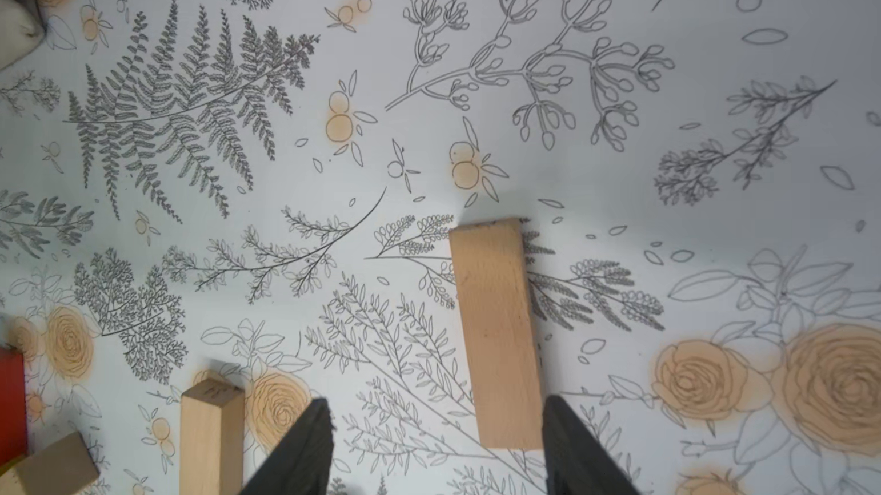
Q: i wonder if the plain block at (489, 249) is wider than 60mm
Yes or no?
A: no
